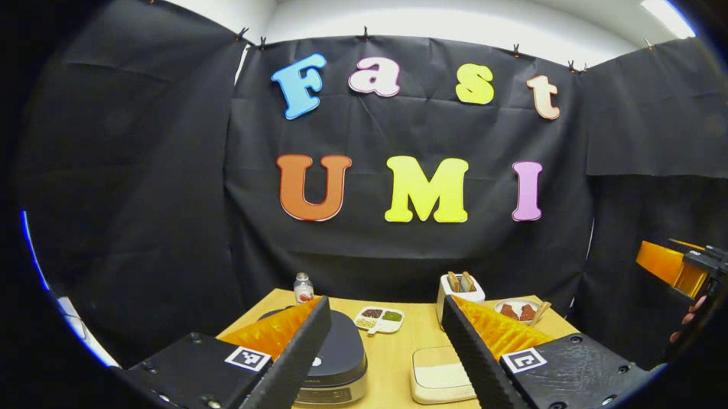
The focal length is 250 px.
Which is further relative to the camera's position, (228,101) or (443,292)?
(228,101)

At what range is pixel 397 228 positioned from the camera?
3.164ft

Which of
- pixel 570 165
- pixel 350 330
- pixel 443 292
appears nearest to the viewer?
pixel 350 330

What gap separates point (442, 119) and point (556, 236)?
766 millimetres

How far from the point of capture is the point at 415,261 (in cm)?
95.3

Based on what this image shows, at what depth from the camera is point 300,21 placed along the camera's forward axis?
37.63 inches

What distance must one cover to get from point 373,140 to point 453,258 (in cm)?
64.4

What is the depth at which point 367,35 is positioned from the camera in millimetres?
916

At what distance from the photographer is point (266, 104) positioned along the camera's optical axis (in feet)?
3.19

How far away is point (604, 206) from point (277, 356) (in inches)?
48.85

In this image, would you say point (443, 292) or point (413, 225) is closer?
point (443, 292)

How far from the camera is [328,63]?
94.8cm

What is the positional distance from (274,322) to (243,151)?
1037 millimetres

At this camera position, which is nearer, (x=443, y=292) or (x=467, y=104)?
(x=443, y=292)

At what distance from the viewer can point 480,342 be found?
0.268ft

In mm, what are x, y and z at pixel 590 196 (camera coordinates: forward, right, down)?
(749, 1018, -28)

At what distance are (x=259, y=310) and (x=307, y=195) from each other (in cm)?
54.5

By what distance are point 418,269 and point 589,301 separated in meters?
0.87

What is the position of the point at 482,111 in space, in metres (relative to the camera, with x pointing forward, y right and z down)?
(0.880, 0.497, -0.450)

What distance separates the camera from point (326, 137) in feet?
3.19

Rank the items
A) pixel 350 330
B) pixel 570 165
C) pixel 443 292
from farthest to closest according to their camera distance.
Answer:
pixel 570 165, pixel 443 292, pixel 350 330

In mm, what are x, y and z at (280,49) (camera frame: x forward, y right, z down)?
(946, -459, -873)

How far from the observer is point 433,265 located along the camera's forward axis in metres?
0.95
